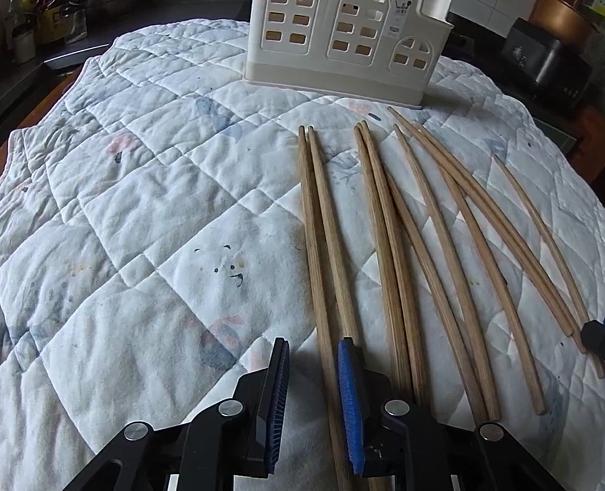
If I'm looking through this camera, how far away is the spot at pixel <427, 265>? Report lengths in cm. Just the number.
16.4
Judge whether the spot at pixel <81, 255> lies more than 9.5 cm away from the camera.
Yes
distance from camera to the spot at pixel <367, 339>? Report lengths in cm. Just the number.
13.6
I want to know how far the spot at pixel <211, 51> is from the camera. Report lengths in cm. Just the number.
34.2
What depth does the camera see the spot at pixel <479, 235> at? Report lengths in cm. Just the number.
18.8
Am I right that the spot at pixel <364, 346> is closer to the camera than the spot at pixel <509, 269>, or not?
Yes
